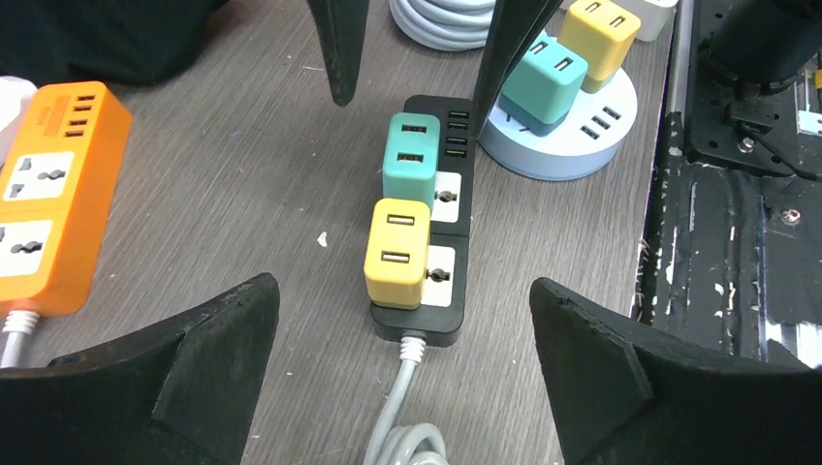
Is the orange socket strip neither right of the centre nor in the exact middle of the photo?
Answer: yes
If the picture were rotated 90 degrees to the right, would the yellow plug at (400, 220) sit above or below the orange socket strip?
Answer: below
